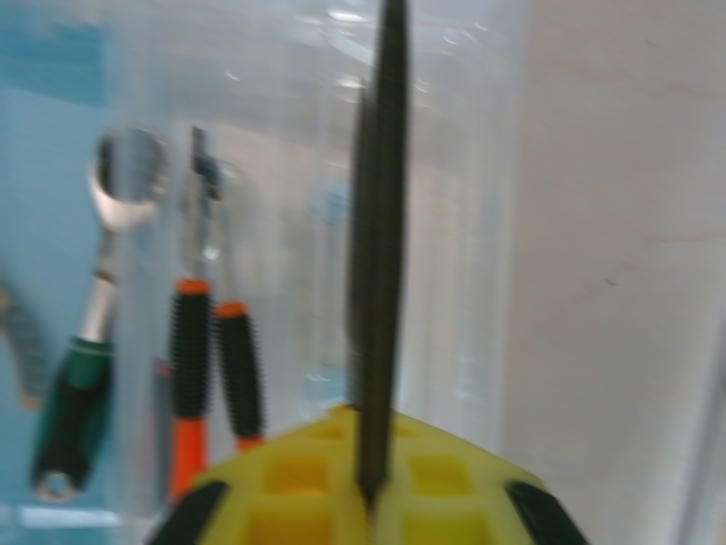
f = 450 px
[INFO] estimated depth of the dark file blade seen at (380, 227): 2.5 inches.
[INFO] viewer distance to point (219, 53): 9.8 inches.
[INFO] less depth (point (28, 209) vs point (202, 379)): Point (202, 379).
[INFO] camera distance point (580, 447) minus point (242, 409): 5.6 inches.
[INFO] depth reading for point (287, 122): 10.1 inches.
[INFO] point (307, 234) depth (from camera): 10.4 inches.
